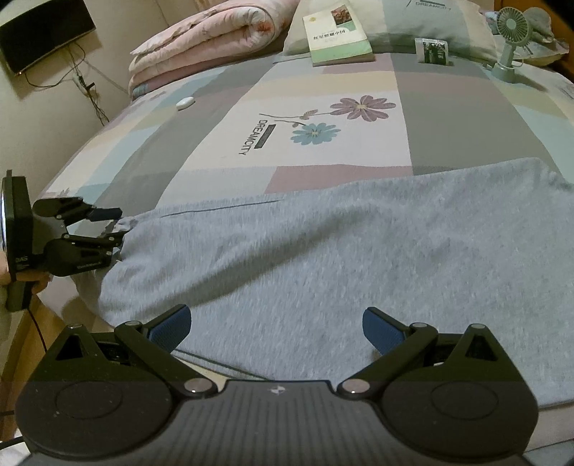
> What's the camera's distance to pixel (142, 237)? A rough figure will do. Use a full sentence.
The z-distance from the camera to pixel (142, 237) is 30 cm.
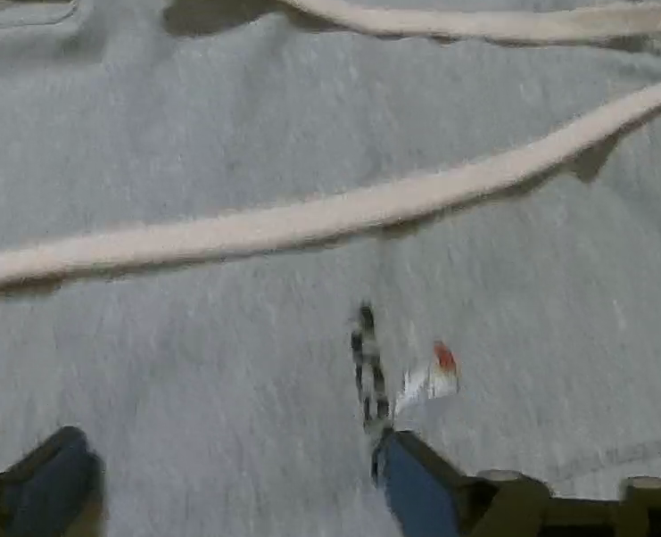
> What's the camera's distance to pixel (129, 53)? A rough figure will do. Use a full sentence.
The z-distance from the camera to pixel (129, 53) is 24 cm.
